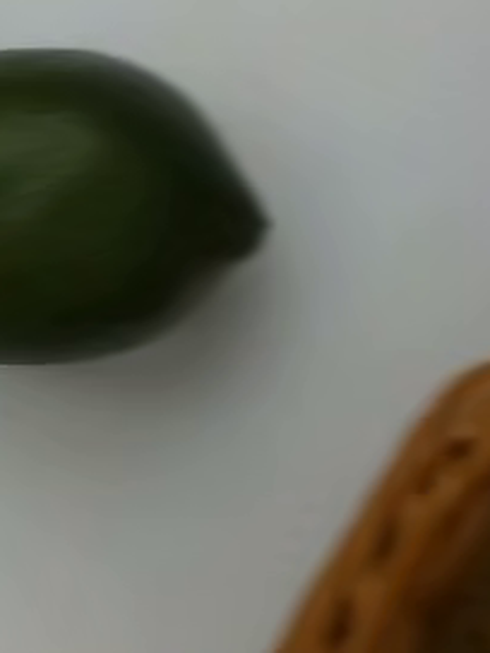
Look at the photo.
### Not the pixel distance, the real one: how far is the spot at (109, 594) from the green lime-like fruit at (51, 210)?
about 10.3 centimetres

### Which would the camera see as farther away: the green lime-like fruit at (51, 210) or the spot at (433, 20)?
the spot at (433, 20)

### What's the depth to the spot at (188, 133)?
about 23.9 centimetres

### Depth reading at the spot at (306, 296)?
about 29.3 centimetres

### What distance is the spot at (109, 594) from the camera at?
about 29.6 centimetres

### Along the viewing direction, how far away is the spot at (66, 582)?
about 29.6 centimetres

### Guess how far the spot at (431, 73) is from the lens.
about 29.0 centimetres

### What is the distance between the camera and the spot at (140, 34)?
about 29.3 centimetres

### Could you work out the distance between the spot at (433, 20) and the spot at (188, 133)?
about 7.5 centimetres

